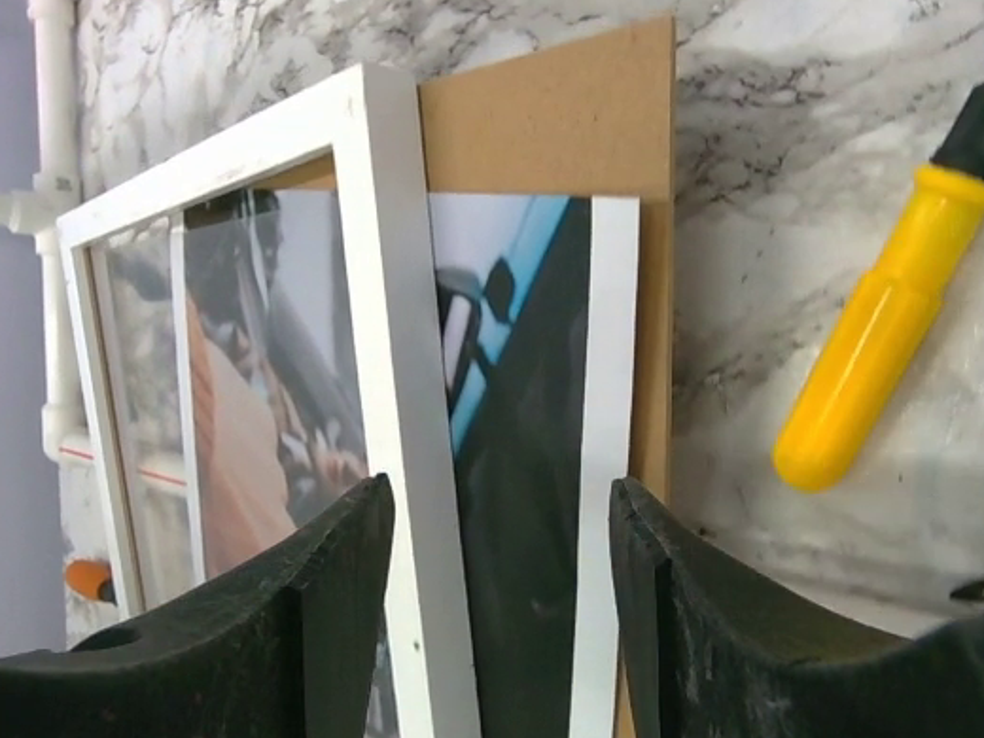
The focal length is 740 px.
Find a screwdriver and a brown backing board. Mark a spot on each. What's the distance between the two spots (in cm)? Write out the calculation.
Screwdriver: pixel (888, 315), depth ≈ 16.7 cm
Brown backing board: pixel (568, 118), depth ≈ 19.4 cm
Difference across the image ≈ 8.9 cm
Depth difference = 19.4 − 16.7 = 2.7 cm
Straight-line distance = √(difference across the image² + depth difference²) = √(8.9² + 2.7²) = 9.3 cm
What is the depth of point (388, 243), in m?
0.226
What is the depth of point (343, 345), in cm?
28.3
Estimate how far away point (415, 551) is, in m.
0.236
